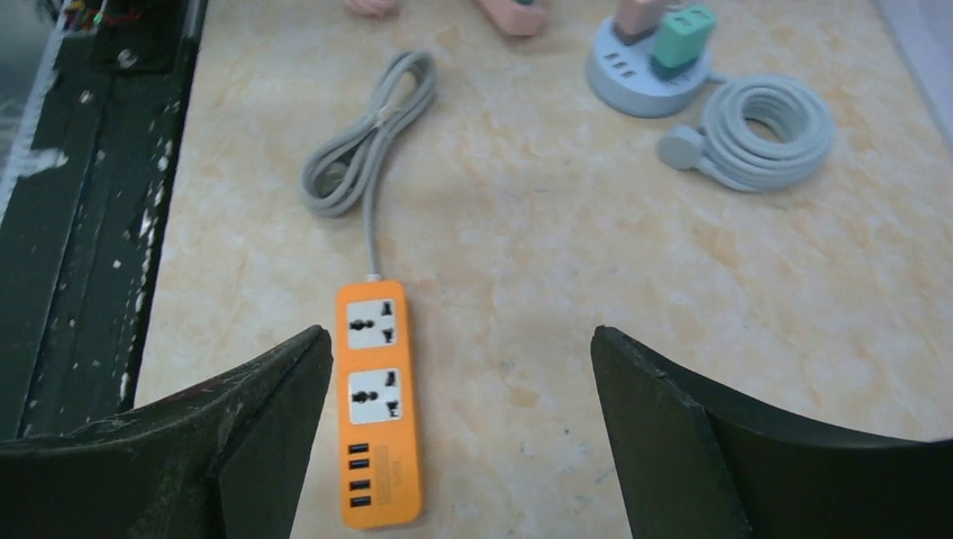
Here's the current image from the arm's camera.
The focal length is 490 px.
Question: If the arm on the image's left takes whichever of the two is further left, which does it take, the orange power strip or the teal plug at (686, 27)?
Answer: The orange power strip

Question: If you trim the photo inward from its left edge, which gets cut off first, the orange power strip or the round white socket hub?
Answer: The orange power strip

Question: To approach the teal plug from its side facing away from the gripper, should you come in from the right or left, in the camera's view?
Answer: Right

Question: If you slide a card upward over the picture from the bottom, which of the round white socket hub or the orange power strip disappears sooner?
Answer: The orange power strip

